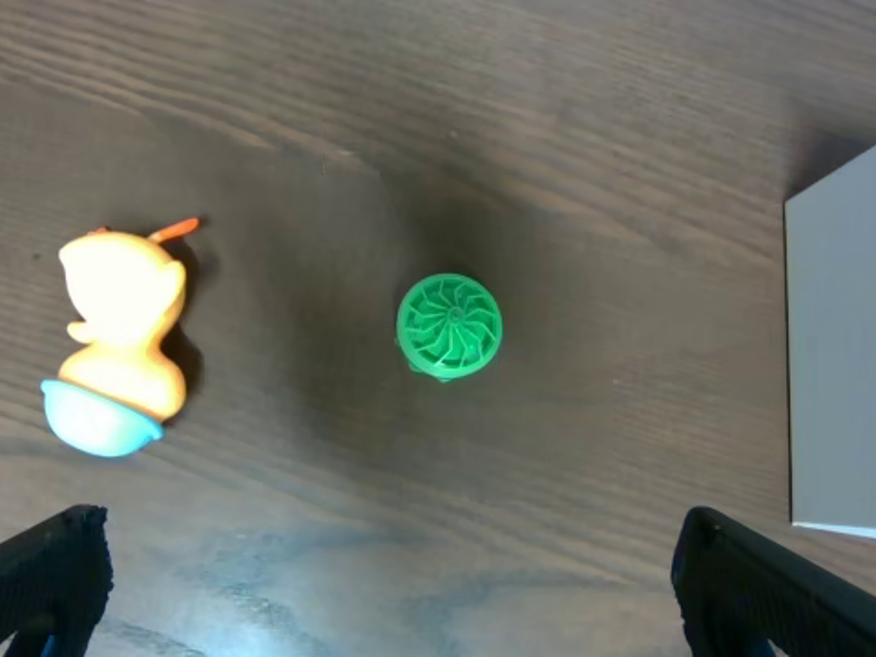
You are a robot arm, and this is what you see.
Input: fingertips—the green round toy near <446, 325> distance?
a. 13 cm b. 20 cm c. 42 cm d. 29 cm
Output: b
Input: how much to nudge the hand left or right for the yellow duck toy near <121, 340>
a. left by 12 cm b. right by 12 cm
Output: a
Input: Quick check: fingertips to the yellow duck toy near <121, 340>, along the approach axis, how far?
a. 35 cm b. 16 cm c. 8 cm d. 74 cm
Output: b
